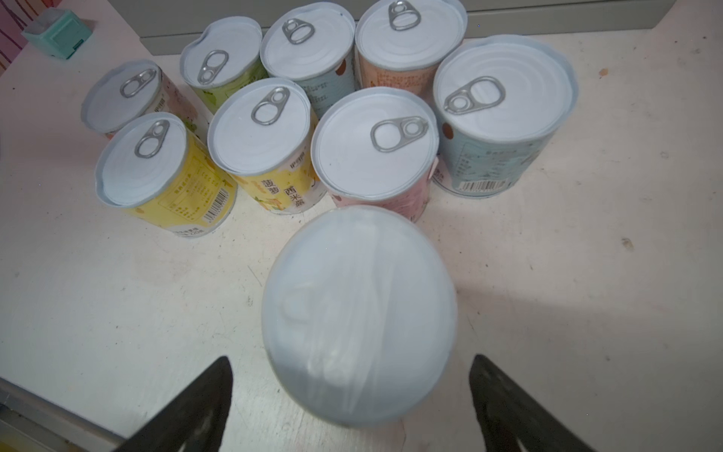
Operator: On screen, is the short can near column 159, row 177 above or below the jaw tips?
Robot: Above.
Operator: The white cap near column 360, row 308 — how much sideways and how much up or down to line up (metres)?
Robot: Right by 0.006 m, then up by 0.019 m.
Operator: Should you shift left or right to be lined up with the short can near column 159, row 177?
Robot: Left.
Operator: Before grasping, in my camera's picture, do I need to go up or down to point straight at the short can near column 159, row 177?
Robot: Up.
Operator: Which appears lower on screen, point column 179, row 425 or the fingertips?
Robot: Point column 179, row 425.
